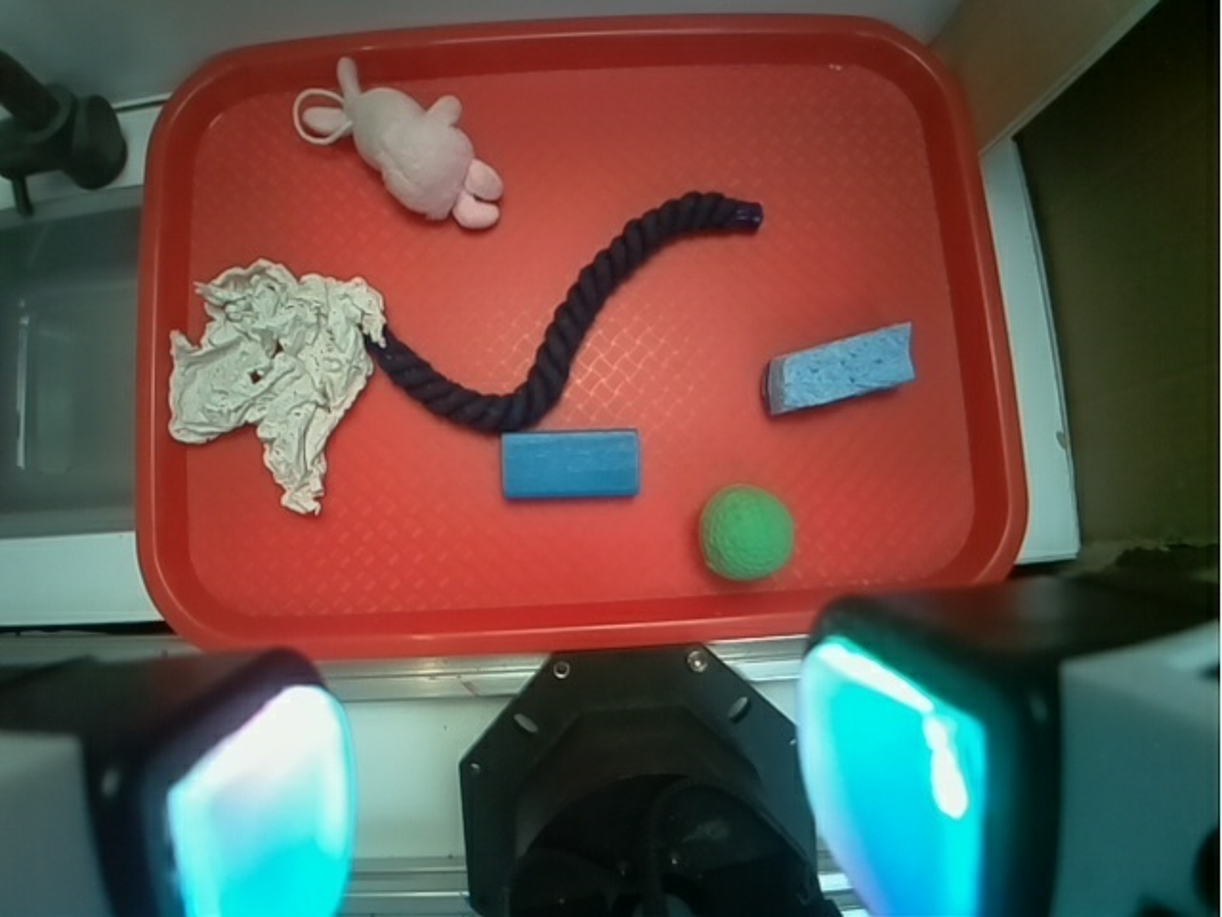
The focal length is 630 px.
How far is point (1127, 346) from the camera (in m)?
0.268
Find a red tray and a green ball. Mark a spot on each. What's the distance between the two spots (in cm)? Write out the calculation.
Red tray: at (575, 608), depth ≈ 28.7 cm
Green ball: at (745, 533), depth ≈ 25.9 cm
Difference across the image ≈ 7.9 cm
Depth difference = 28.7 - 25.9 = 2.8 cm
Distance = √(difference across the image² + depth difference²) = √(7.9² + 2.8²) = 8.4 cm
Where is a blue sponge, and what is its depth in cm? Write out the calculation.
Pixel: (841, 369)
Opposite edges: (764, 388), (911, 352)
Apparent span = √((911 - 764)² + (388 - 352)²) = 151 px
Real span ≈ 6.9 cm
Depth = focal length × real span / apparent span = 630 × 6.9 / 151 = 28.8 cm
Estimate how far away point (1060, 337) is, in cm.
30.8
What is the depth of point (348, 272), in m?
0.305
